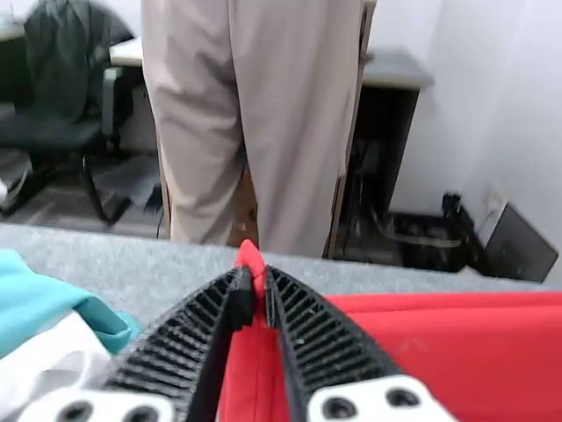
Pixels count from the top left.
Q: I wonder if pixel x=76, y=49 is further away from the camera than pixel x=508, y=257.
A: Yes.
Q: Tell me how far into the scene pixel x=72, y=131 sits, measured from the camera.
A: About 1.37 meters from the camera.
Q: Say how far pixel x=469, y=187 is from pixel x=460, y=207.
A: 0.09 meters or so.
Q: What distance is pixel x=363, y=160 from the camera at?
A: About 1.36 meters.
Q: How much distance separates the camera from pixel x=469, y=187?
A: Its depth is about 1.23 meters.
